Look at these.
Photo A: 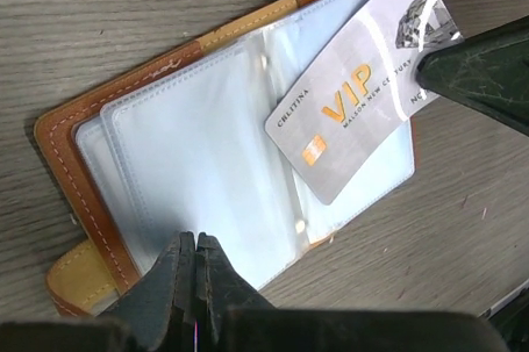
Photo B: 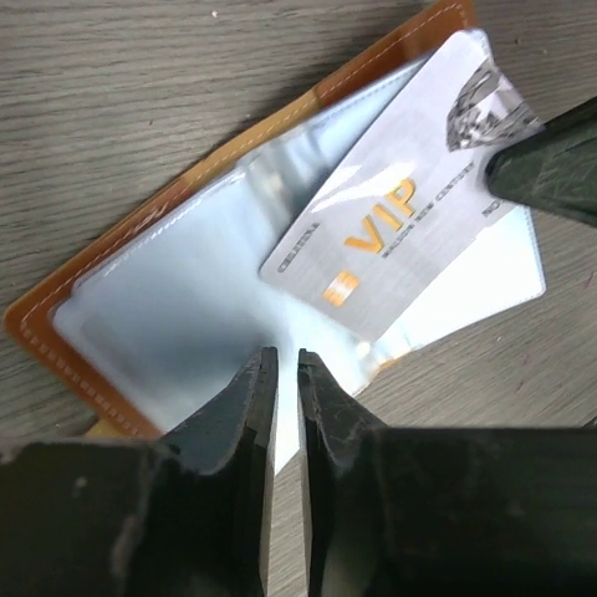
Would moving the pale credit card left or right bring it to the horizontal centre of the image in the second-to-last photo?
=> left
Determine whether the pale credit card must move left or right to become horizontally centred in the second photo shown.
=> left
